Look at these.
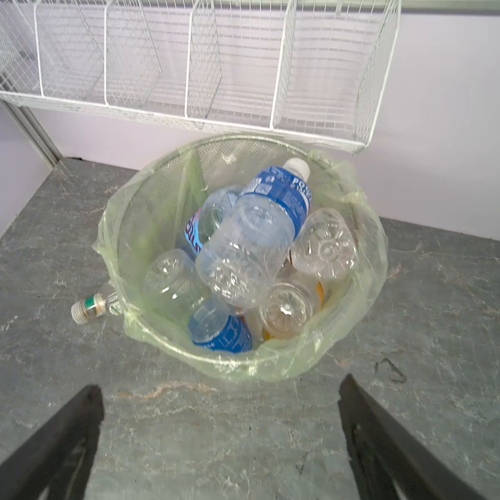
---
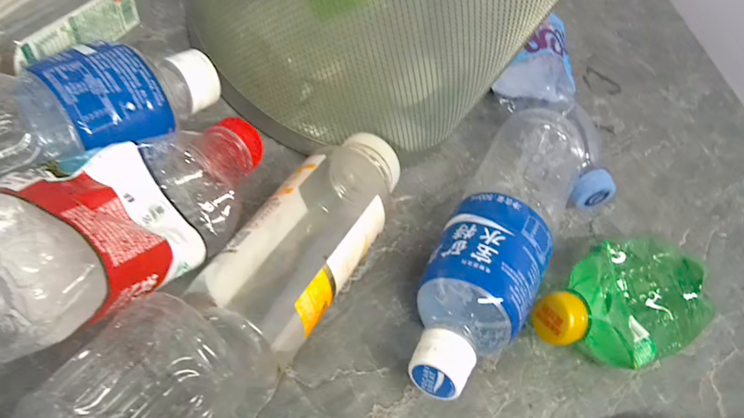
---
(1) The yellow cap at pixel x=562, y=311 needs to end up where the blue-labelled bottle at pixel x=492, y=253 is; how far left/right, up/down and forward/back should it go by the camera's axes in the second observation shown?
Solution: 45 millimetres to the left; 32 millimetres up; 22 millimetres back.
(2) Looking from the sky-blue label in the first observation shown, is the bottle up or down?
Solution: Down.
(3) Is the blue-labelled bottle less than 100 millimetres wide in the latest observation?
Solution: Yes.
